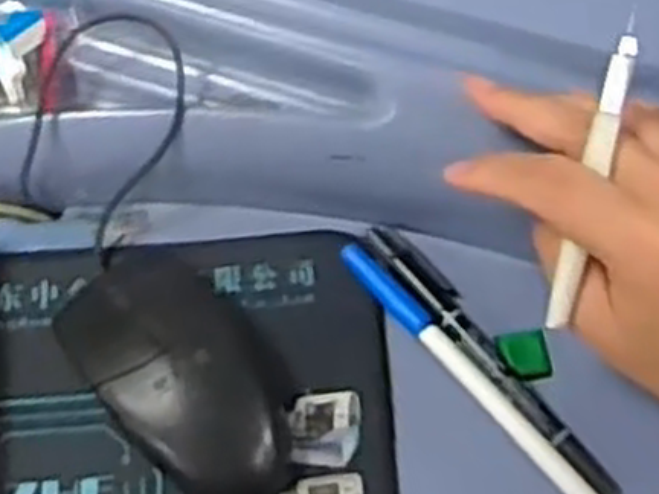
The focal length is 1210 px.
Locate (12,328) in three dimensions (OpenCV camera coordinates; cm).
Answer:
(-13.0, 3.3, 49.9)

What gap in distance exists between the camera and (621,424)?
1.553 ft

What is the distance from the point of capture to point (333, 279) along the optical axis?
50.0 cm

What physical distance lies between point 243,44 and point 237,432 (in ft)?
0.511

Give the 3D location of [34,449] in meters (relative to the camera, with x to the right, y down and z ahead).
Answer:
(-0.115, 0.079, 0.477)

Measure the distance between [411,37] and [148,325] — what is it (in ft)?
0.502

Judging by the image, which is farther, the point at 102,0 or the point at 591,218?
the point at 102,0

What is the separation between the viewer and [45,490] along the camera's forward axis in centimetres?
47.0

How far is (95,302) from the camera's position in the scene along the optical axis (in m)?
0.480

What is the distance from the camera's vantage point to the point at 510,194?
41.4 cm

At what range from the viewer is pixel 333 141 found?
49.0 cm

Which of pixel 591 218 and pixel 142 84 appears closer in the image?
pixel 591 218

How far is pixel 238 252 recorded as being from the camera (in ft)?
1.681

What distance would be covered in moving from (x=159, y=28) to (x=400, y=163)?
4.49 inches

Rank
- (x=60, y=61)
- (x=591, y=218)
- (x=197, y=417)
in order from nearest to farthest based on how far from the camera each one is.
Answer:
(x=591, y=218), (x=197, y=417), (x=60, y=61)

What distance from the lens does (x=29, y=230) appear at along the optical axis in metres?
0.526

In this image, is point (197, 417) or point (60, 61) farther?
point (60, 61)

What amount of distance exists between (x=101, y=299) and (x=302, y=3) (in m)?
0.144

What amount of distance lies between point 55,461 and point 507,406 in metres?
0.177

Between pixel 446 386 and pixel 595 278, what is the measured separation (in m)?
0.087

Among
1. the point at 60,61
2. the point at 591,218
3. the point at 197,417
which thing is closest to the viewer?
the point at 591,218

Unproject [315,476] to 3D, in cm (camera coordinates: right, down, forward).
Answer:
(-0.6, 8.7, 46.8)

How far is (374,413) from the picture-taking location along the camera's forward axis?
1.567ft
